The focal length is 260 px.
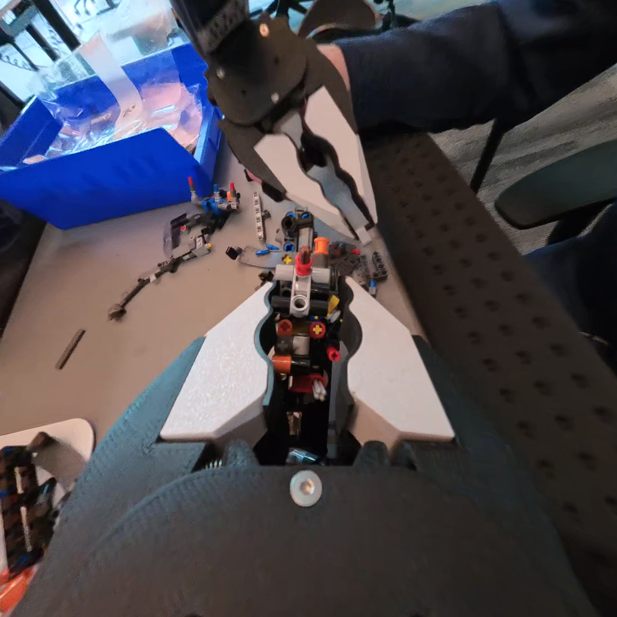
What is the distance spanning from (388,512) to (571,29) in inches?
16.97

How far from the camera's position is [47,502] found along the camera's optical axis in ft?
0.721

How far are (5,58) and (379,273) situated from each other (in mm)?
3590

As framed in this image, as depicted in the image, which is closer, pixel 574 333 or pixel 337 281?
pixel 337 281

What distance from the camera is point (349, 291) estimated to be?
0.396ft

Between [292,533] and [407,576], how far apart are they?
0.018 meters

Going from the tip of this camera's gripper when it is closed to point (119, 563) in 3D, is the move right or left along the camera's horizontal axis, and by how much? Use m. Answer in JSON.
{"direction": "left", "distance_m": 0.030}

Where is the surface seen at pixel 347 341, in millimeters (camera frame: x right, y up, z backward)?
(15, -13, -103)

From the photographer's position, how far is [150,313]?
304mm

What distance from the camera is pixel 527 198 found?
365 millimetres

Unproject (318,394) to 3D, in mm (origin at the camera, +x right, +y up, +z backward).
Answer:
(5, -38, -113)

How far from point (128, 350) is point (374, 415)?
31.1 centimetres

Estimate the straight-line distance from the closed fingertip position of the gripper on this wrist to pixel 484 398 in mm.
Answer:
147

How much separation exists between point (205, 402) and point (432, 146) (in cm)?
35.5

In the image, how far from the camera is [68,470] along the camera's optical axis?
0.767ft

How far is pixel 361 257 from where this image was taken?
26.5 centimetres

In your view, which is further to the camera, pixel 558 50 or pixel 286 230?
pixel 558 50

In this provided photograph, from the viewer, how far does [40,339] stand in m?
0.324

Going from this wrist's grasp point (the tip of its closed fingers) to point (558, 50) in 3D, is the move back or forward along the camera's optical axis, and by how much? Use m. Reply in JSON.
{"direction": "forward", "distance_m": 0.110}

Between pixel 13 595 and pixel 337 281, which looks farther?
pixel 13 595

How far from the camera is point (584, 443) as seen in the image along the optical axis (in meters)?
0.157

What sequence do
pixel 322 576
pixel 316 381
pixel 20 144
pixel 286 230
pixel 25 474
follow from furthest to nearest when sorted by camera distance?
1. pixel 20 144
2. pixel 25 474
3. pixel 286 230
4. pixel 316 381
5. pixel 322 576

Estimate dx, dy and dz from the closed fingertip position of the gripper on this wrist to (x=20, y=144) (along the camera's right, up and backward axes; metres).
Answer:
(-0.427, 0.227, -0.231)

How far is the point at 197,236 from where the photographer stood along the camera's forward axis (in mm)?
325

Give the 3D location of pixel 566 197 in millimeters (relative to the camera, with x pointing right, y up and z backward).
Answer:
(349, 151, -350)

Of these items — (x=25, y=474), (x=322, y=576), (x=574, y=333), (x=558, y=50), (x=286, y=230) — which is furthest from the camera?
(x=558, y=50)

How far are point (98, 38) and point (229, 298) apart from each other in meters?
0.425
